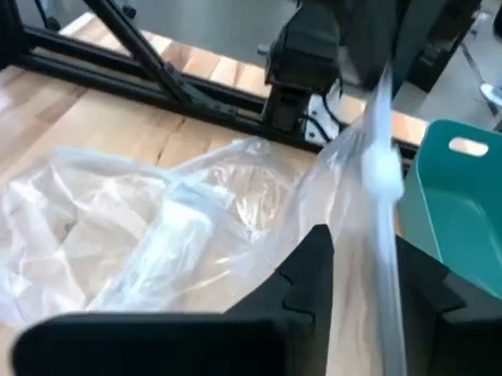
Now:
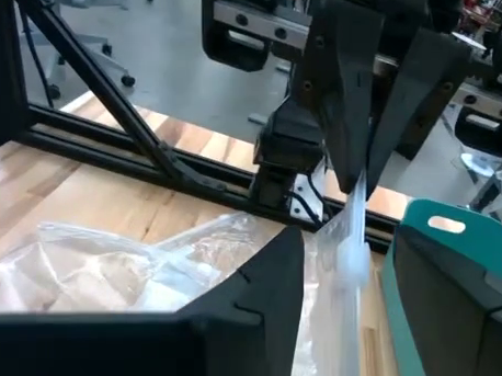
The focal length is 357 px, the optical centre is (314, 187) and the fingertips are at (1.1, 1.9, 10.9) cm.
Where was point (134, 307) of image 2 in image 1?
[153, 225]
